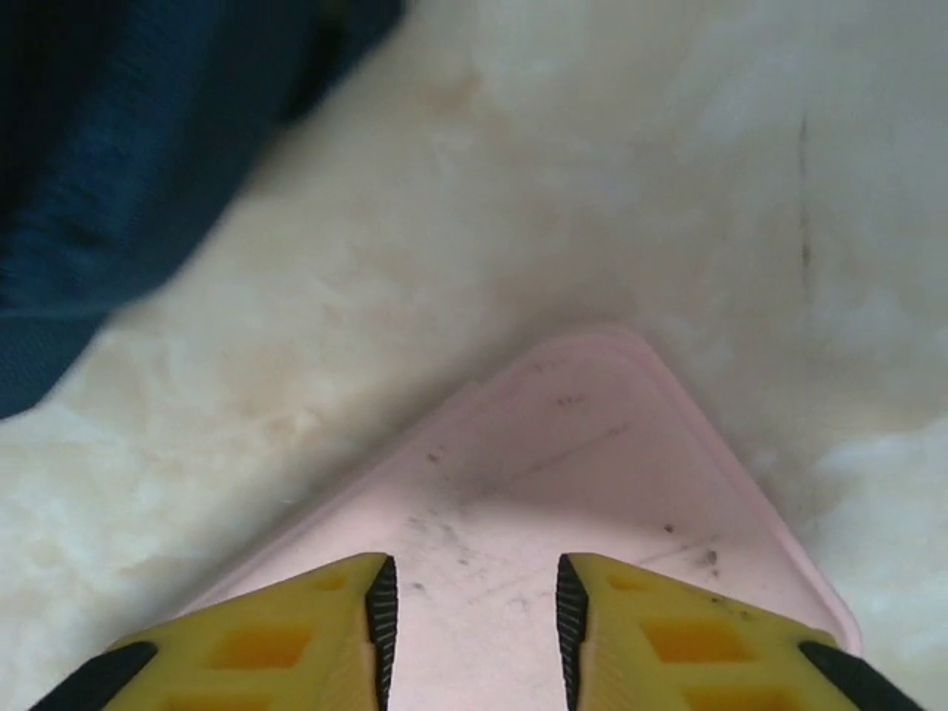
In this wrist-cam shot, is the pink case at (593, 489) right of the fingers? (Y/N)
Y
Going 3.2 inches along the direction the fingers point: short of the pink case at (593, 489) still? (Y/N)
N
